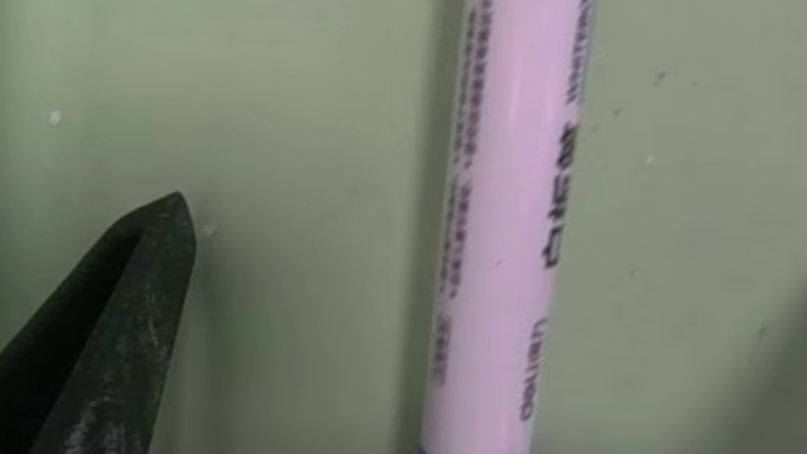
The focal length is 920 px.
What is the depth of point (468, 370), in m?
0.12
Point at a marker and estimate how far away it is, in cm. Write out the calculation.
Pixel: (515, 174)
Opposite edges: (446, 216), (563, 231)
Apparent size = sqrt((563 - 446)^2 + (231 - 216)^2) = 118 px
True size: about 1.5 cm
Depth = focal length * true size / apparent size = 920 * 1.5 / 118 = 11.7 cm
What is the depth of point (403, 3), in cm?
12.2
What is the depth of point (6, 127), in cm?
12.7
